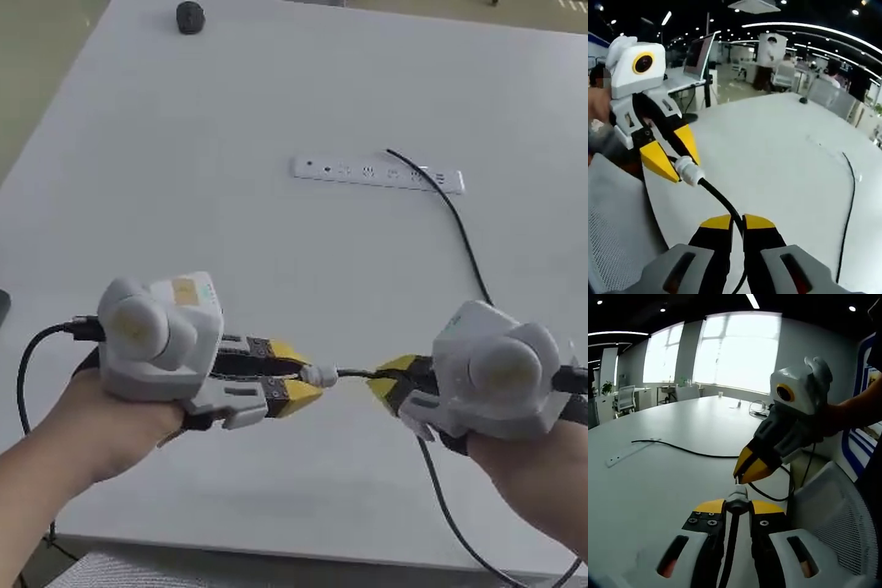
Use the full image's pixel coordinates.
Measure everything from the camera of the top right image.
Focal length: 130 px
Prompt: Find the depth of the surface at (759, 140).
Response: The camera is 449 mm from the surface at (759, 140).

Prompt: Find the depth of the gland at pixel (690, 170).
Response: The camera is 116 mm from the gland at pixel (690, 170).

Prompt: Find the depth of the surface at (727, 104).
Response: The camera is 682 mm from the surface at (727, 104).

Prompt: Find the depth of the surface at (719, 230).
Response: The camera is 72 mm from the surface at (719, 230).

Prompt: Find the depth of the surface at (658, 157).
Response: The camera is 112 mm from the surface at (658, 157).

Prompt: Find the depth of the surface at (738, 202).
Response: The camera is 275 mm from the surface at (738, 202).

